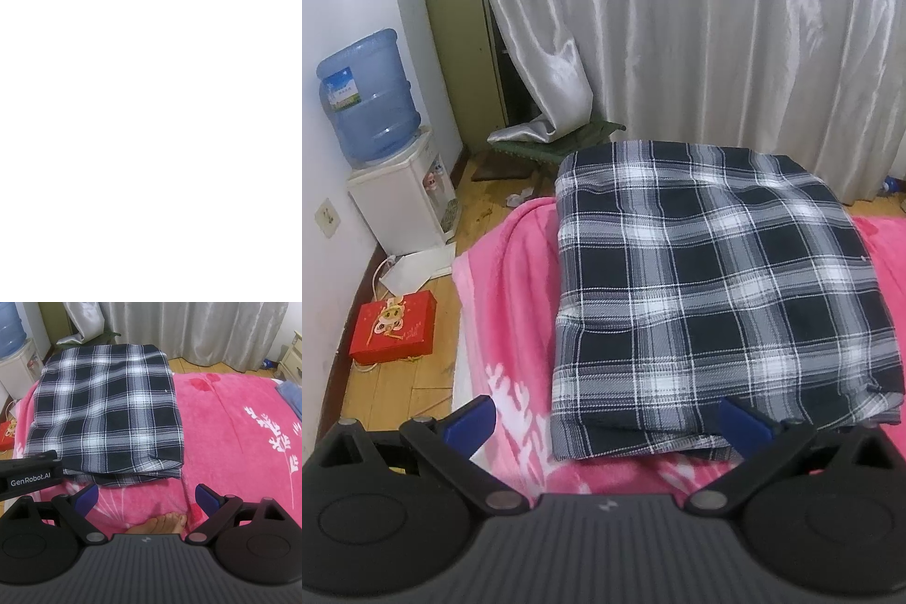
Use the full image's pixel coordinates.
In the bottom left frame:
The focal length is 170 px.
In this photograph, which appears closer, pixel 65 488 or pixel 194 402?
pixel 65 488

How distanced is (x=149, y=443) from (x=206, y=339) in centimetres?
113.2

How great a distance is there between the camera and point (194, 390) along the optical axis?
12.39 inches

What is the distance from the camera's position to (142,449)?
0.179 m

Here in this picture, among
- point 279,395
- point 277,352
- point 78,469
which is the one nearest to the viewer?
point 78,469

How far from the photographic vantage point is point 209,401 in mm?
298

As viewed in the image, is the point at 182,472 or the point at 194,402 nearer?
the point at 182,472

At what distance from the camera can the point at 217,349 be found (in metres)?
1.041

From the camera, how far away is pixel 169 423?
0.187 m

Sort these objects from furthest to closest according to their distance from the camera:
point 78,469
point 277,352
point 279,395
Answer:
point 277,352 > point 279,395 > point 78,469

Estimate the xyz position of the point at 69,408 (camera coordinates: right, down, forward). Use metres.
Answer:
(-0.114, -0.063, 0.220)

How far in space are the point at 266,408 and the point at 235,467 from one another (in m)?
0.191

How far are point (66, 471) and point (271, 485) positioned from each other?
0.267m

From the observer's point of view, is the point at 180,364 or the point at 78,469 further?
the point at 180,364

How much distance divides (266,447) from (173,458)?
0.175 meters

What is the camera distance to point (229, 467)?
0.216 m

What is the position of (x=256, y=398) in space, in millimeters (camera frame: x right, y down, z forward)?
(229, -119, 313)

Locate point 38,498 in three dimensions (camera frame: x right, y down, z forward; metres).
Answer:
(-0.130, 0.051, 0.166)

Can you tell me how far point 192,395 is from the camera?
0.305 m

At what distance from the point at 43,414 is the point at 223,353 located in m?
1.342

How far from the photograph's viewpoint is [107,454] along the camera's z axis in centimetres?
17.9

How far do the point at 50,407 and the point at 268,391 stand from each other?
1.503 feet

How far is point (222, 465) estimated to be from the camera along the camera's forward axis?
218 millimetres
